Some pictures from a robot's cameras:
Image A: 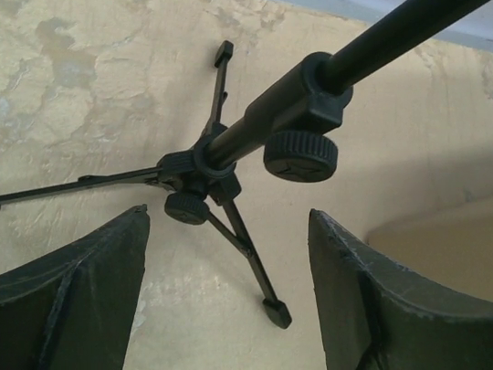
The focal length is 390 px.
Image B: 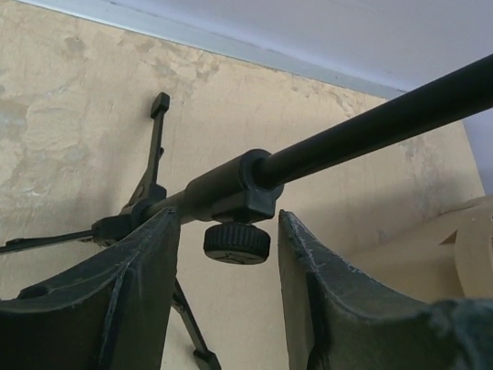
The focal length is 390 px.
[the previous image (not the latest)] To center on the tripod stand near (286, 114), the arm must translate right.
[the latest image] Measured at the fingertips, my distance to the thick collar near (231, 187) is 2 centimeters.
